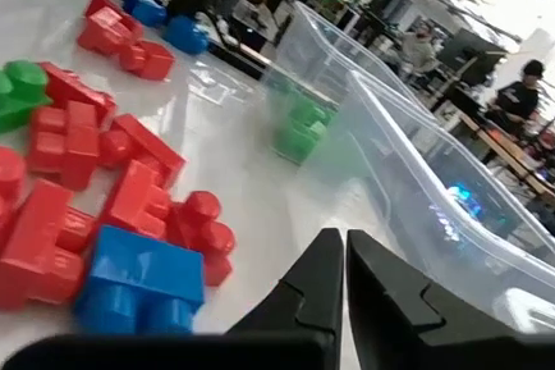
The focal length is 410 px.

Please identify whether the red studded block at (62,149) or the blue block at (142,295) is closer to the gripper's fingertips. the blue block
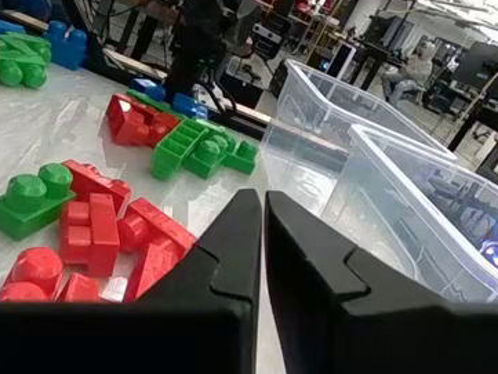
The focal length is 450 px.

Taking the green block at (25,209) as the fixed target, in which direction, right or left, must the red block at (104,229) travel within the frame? left
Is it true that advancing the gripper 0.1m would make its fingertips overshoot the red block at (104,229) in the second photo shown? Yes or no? no
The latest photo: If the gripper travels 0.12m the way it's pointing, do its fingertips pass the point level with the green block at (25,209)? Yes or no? no
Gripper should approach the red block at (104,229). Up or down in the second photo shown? down
